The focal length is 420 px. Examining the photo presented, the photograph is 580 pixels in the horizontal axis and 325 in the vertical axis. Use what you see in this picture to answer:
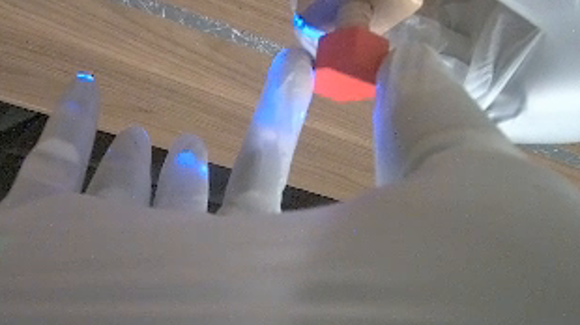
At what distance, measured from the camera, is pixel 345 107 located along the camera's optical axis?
1.578 feet

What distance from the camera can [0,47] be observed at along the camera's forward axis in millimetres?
397

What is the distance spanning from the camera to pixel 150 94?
1.531 ft

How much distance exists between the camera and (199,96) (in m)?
0.47

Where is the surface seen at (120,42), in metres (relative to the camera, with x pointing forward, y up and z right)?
(0.390, 0.110, -0.168)

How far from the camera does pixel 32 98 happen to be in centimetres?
48.0

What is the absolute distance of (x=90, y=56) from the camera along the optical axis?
0.41 meters

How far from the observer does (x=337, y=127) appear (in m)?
0.52

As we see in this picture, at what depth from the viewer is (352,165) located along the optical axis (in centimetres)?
60.3

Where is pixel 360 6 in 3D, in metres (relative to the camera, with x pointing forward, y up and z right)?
(0.157, 0.050, 0.022)

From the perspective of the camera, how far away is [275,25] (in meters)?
0.37
